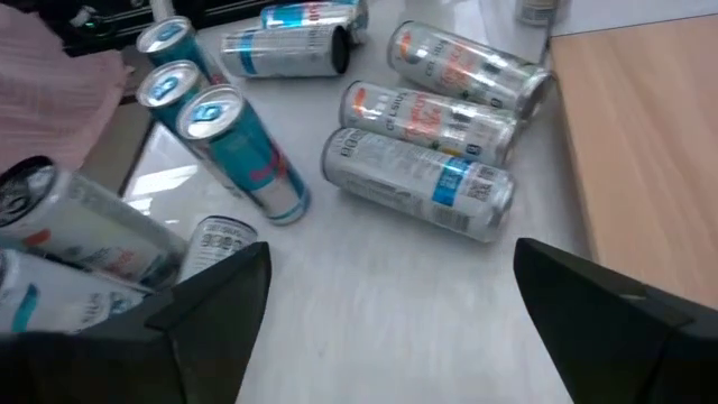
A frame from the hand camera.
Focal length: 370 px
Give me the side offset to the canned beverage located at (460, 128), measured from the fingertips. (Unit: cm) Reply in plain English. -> 7.2 cm right or so.
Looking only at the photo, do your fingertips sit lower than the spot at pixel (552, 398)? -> No.
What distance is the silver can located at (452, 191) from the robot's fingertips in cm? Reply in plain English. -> Something like 17.1 cm.
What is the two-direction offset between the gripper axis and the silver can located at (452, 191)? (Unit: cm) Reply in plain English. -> Move the gripper 5.8 cm right and 3.2 cm down.
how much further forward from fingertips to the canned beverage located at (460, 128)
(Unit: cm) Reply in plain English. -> Close to 20.3 cm.
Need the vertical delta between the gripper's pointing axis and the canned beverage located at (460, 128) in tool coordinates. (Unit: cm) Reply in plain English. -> Should be 0.7 cm up.
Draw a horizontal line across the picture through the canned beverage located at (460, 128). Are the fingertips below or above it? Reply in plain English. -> In the picture, the fingertips are below the canned beverage located at (460, 128).
